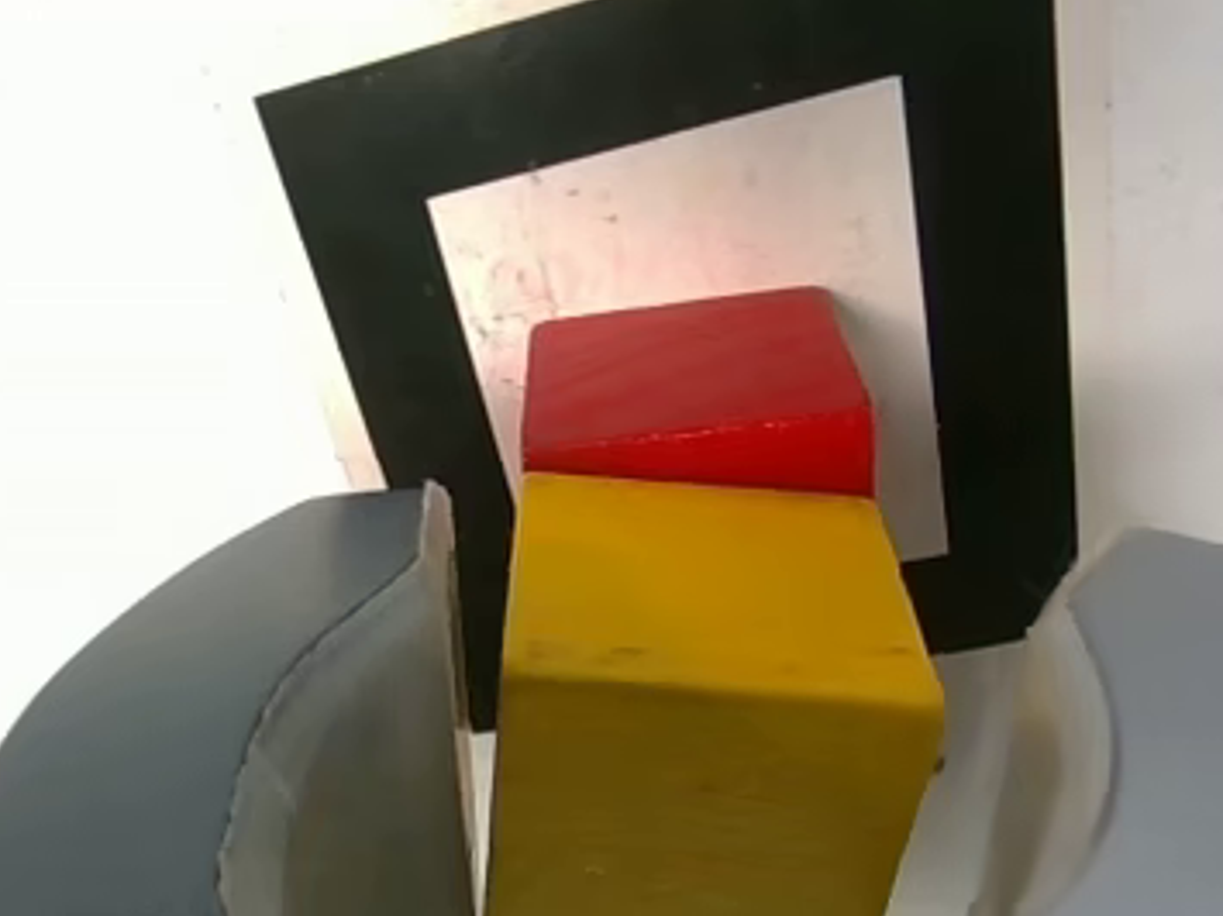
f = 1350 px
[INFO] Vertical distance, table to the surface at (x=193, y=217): 0.0 centimeters
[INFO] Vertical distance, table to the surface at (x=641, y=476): 4.1 centimeters
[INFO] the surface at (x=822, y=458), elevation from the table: 4.1 centimeters
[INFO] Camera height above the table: 18.0 centimeters
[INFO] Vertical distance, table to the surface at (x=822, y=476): 4.2 centimeters
